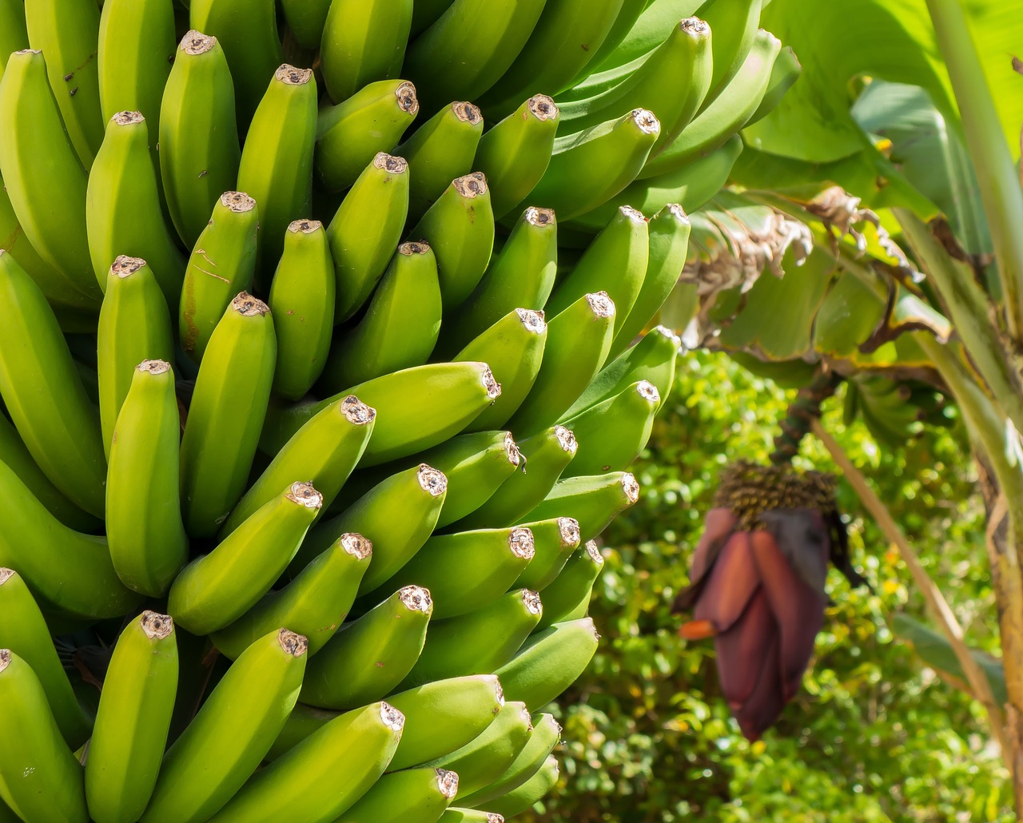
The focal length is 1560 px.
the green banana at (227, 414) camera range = 73 centimetres
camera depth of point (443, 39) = 77 centimetres
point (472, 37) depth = 76 centimetres
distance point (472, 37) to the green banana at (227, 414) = 22 centimetres
